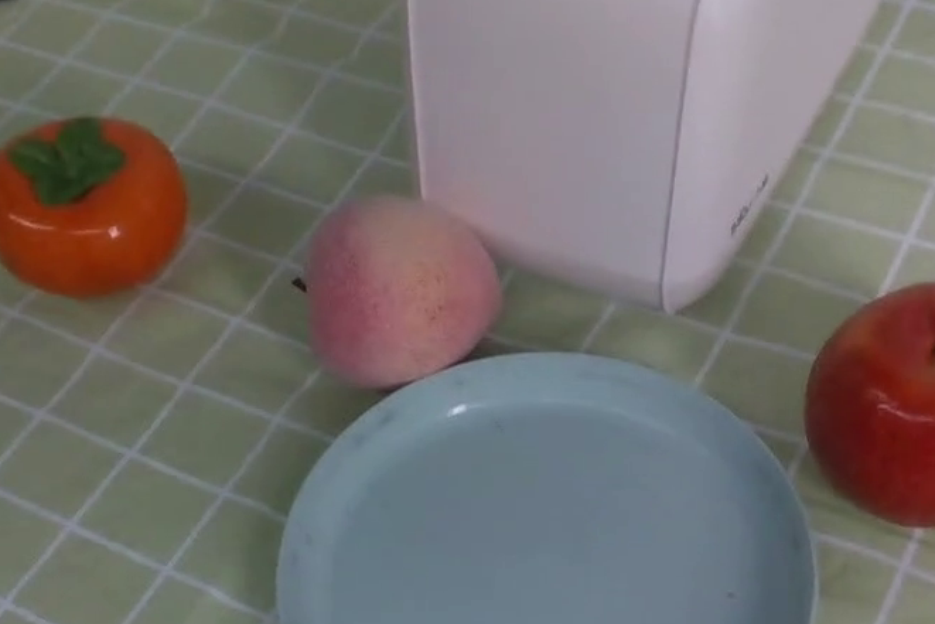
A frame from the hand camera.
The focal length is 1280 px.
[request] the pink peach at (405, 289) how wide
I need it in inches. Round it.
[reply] roughly 3 inches
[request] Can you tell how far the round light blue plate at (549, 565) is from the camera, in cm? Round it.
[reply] roughly 47 centimetres
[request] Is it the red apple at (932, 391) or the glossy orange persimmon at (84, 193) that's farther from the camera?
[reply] the glossy orange persimmon
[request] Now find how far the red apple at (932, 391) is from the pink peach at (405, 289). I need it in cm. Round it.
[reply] roughly 18 centimetres
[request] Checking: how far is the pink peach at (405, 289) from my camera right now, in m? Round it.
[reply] roughly 0.47 metres
